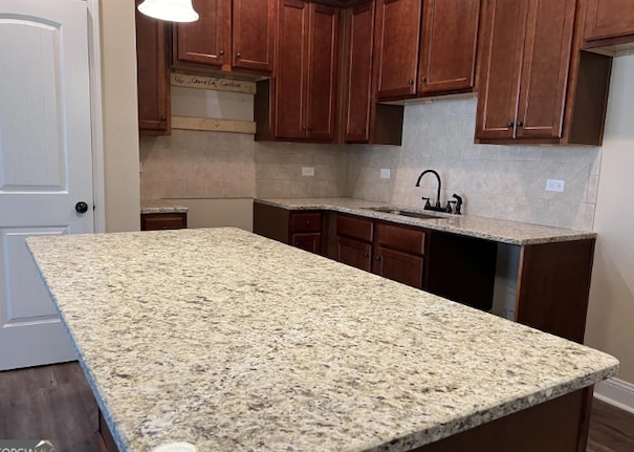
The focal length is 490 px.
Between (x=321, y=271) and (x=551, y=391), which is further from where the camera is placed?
(x=321, y=271)

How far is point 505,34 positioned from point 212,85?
230 cm

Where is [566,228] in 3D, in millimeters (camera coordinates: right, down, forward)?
(1536, 13, 2977)

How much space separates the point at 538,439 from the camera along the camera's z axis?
3.07 ft

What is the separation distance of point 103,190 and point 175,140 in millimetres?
1076

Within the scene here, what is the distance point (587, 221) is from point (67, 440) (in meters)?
2.99

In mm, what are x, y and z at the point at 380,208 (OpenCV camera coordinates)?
(534, -149, 4049)

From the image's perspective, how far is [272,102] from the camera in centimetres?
402

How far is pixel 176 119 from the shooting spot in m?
3.92

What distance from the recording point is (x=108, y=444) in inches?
71.1

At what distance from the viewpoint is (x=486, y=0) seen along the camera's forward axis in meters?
3.04

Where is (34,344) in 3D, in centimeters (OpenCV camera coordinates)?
(-172, 72, 298)

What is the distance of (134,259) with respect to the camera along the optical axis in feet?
5.41

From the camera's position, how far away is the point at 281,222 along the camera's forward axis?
3.98 m

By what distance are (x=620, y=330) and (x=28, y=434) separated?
3.13 m

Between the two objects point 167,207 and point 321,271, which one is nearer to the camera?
point 321,271

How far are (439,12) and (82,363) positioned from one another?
3279 millimetres

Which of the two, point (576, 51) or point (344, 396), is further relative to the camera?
point (576, 51)

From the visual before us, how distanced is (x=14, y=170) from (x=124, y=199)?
0.61 m

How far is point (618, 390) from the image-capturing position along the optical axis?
107 inches

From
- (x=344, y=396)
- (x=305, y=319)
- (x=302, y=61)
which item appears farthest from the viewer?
(x=302, y=61)

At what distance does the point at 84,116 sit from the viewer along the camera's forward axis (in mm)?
2918

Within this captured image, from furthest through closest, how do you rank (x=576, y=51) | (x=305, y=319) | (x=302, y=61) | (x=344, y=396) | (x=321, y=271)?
(x=302, y=61), (x=576, y=51), (x=321, y=271), (x=305, y=319), (x=344, y=396)
